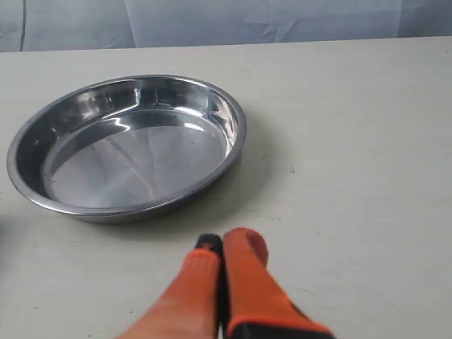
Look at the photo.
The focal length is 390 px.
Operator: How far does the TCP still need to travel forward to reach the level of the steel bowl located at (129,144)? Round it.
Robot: 32 centimeters
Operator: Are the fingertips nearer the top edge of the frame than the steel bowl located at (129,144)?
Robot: no
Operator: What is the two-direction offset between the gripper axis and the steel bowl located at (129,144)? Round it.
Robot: left: 10 centimeters; down: 7 centimeters
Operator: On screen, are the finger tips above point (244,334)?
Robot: yes
